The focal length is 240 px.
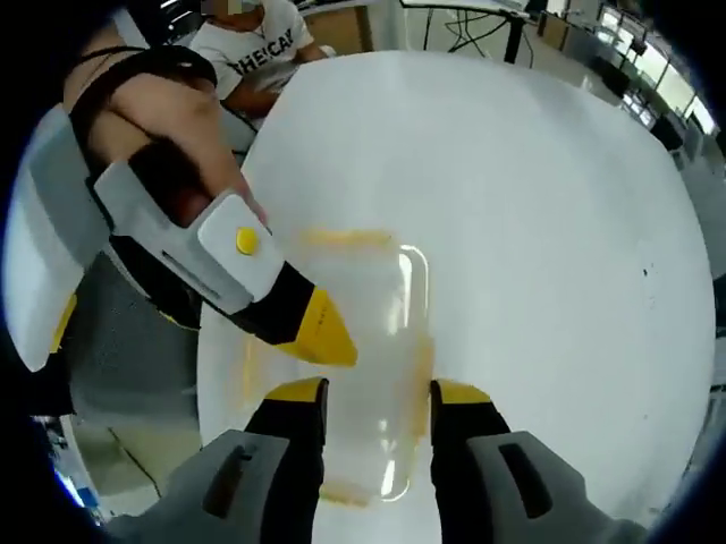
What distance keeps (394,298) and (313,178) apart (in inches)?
6.51

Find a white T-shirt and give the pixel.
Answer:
(256, 52)

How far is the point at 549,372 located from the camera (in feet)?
0.55

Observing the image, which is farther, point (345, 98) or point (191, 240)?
point (345, 98)

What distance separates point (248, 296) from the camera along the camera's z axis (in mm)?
65

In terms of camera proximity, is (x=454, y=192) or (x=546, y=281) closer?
(x=546, y=281)

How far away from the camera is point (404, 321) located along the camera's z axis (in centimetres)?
20.0

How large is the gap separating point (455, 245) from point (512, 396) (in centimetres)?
15.0

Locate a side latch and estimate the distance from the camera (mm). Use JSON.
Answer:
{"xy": [425, 354], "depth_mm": 190}

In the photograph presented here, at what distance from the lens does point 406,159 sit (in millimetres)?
246

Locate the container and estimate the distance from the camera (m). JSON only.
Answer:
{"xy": [374, 391], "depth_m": 0.186}

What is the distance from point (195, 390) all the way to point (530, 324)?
0.39 meters

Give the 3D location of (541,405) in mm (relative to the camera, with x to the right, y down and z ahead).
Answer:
(159, 122, 159)

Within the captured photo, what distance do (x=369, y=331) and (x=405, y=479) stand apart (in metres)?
0.15

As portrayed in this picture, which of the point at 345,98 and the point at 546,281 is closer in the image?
the point at 546,281

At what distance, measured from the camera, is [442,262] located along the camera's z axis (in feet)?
0.69

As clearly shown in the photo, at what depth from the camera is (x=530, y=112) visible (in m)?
0.26

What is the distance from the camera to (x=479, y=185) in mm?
228

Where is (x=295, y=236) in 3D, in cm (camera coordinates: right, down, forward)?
(-7.9, -4.0, 23.7)

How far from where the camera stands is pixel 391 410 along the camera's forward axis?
0.18 m
